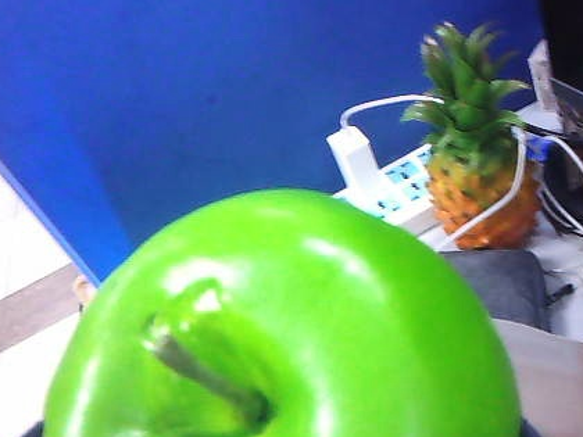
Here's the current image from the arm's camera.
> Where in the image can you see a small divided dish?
No small divided dish in view, so I can't say.
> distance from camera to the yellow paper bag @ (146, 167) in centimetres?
There isn't a yellow paper bag in this view.
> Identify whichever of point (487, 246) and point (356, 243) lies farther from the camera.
Point (487, 246) is farther.
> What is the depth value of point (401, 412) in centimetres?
Approximately 8 centimetres.
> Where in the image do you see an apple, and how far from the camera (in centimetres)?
(285, 369), 8 centimetres
